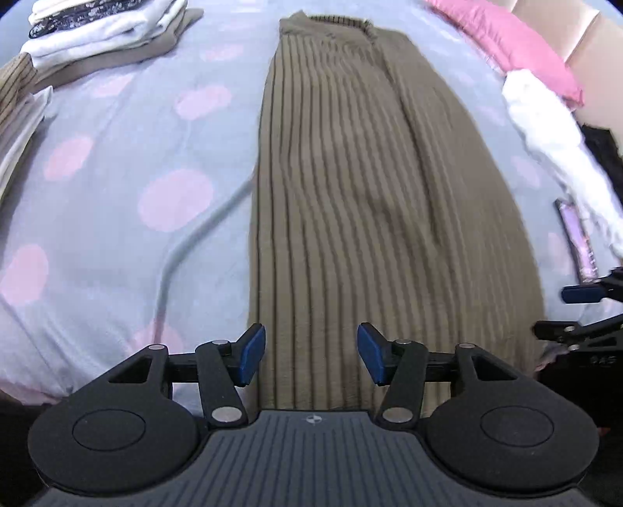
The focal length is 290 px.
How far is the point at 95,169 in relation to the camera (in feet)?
0.870

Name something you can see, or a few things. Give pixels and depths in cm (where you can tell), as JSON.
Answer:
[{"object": "polka-dot bedsheet", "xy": [116, 164], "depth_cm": 27.0}, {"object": "brown striped garment", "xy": [343, 194], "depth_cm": 25.8}, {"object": "pink pillow", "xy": [506, 42]}]

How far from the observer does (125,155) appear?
275 millimetres

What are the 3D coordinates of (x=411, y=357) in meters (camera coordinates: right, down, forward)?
(0.033, 0.032, 0.089)

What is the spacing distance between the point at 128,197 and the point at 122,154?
0.233 ft

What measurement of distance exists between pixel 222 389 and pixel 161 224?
0.225 m

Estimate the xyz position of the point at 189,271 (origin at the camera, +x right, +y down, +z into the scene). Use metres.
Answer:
(-0.105, 0.010, 0.237)

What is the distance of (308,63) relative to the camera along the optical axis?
353 millimetres

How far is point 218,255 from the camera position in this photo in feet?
0.803

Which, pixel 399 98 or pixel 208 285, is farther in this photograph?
pixel 399 98

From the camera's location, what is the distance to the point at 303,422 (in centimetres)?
5.8

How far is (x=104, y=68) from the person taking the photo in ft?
1.023

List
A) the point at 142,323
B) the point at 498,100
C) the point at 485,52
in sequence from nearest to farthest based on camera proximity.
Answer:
the point at 142,323, the point at 498,100, the point at 485,52

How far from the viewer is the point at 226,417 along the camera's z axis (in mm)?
58

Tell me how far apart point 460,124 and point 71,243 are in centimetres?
52.7

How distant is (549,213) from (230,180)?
0.479m

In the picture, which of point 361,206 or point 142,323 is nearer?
point 142,323

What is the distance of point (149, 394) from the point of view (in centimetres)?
6.1
